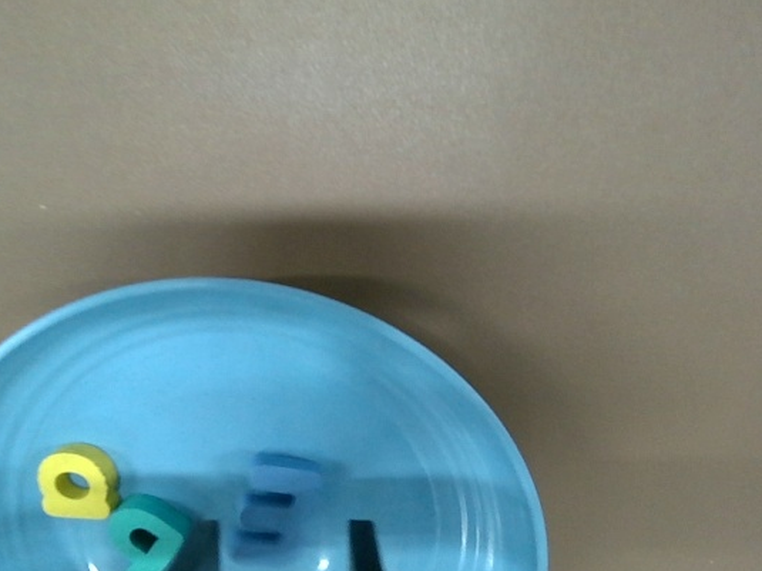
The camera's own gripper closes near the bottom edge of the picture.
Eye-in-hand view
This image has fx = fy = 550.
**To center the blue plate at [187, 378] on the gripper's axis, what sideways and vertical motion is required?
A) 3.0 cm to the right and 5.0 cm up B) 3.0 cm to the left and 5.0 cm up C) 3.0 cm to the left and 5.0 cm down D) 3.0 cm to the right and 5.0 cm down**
B)

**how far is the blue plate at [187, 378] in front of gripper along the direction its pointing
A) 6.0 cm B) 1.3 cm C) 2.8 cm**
B)

